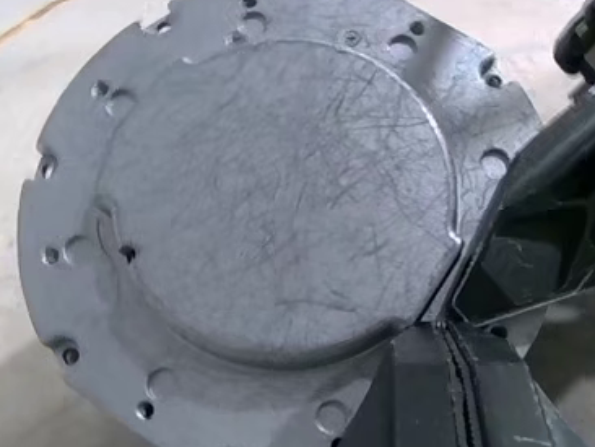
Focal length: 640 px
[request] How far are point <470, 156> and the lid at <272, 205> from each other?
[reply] about 3.7 centimeters
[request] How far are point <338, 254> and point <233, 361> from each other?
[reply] about 2.6 centimeters
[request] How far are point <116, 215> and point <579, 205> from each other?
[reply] about 8.0 centimeters
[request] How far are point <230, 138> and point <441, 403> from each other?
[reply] about 6.8 centimeters
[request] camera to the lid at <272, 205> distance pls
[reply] about 11.6 centimeters
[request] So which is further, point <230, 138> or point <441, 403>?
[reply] point <230, 138>
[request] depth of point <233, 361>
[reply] about 10.9 centimeters
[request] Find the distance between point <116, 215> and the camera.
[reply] about 12.0 centimeters
